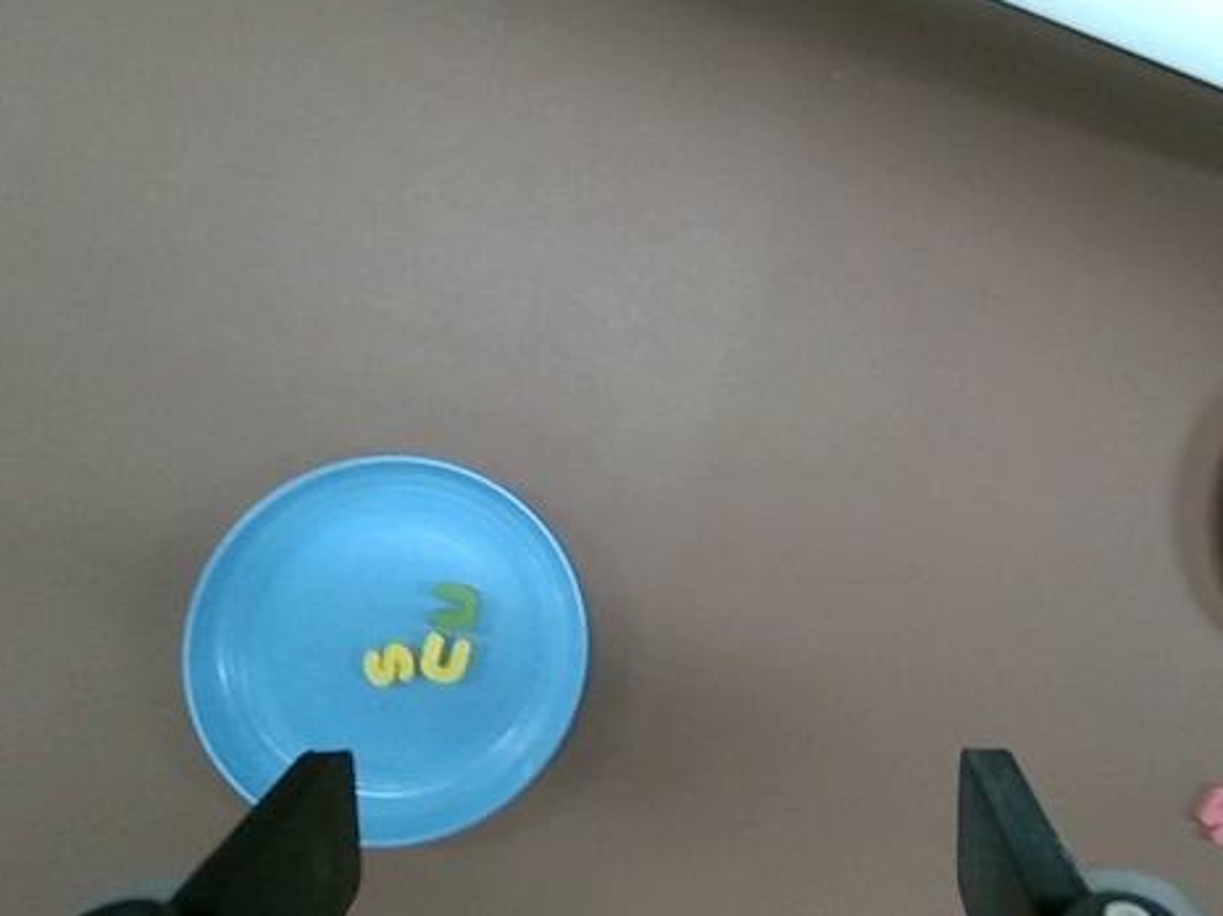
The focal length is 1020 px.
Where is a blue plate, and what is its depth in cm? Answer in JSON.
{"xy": [387, 611], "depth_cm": 53.8}
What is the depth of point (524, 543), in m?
0.55
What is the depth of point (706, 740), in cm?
57.2
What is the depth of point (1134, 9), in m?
0.64
